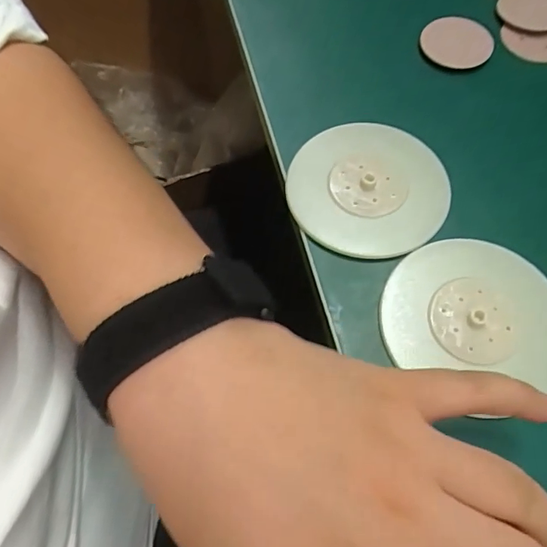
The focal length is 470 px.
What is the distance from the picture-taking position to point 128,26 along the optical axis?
789 millimetres

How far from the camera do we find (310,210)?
0.829 ft

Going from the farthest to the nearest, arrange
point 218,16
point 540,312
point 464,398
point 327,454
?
1. point 218,16
2. point 540,312
3. point 464,398
4. point 327,454

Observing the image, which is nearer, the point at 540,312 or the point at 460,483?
the point at 460,483

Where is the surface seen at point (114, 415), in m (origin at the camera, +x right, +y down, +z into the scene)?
(-0.051, 0.045, 0.150)

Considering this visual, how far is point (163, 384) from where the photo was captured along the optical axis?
145 millimetres

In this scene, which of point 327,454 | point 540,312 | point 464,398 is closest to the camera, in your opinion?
point 327,454

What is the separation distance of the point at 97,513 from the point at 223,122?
28.55 inches

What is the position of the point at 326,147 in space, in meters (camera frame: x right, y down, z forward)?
(0.030, -0.072, 0.268)

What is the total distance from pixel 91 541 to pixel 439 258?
240 millimetres

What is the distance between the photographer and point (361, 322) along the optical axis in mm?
228

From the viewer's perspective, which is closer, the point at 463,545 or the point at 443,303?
the point at 463,545

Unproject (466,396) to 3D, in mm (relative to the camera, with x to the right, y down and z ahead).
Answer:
(68, 43, 166)

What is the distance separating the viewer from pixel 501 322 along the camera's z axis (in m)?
0.221

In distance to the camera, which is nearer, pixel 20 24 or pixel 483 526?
pixel 483 526

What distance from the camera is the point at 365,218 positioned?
248mm

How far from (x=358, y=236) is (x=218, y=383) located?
0.422 feet

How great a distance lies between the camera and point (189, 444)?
144mm

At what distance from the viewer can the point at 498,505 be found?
0.504ft

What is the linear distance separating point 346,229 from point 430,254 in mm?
44

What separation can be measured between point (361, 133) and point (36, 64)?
0.173 m

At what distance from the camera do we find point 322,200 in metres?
0.254

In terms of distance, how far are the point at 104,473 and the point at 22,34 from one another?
0.775 feet
